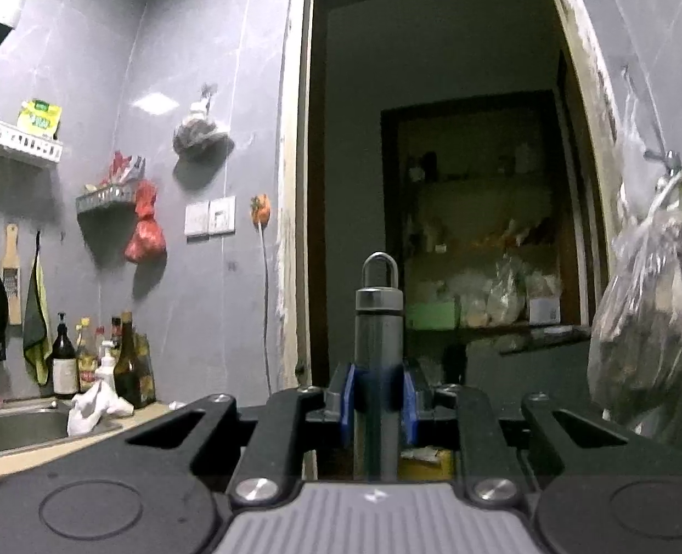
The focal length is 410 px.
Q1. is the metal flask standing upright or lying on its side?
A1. upright

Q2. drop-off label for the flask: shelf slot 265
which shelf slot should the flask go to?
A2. the flask should go to shelf slot 265.

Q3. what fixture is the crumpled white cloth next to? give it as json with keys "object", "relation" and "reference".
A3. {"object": "white cloth", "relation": "next to", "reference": "sink"}

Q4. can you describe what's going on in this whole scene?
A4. a black gripper is holding a metal flask with a loop on its lid in a kitchen with grey tiled walls. on the left there's a sink with bottles by it, plus baskets and bags hanging on the wall. an open doorway in the middle looks through to a dim area with cluttered shelves.

Q5. Where along the depth axis is the metal bottle at pixel x=378, y=347, counting from the camera? Tell me briefly.
A5. Estimated at 12.3 centimetres.

Q6. Which one is less deep in the scene, pixel x=647, y=22 or pixel x=465, y=314? Tell me briefly.
A6. Pixel x=647, y=22 is closer to the camera.

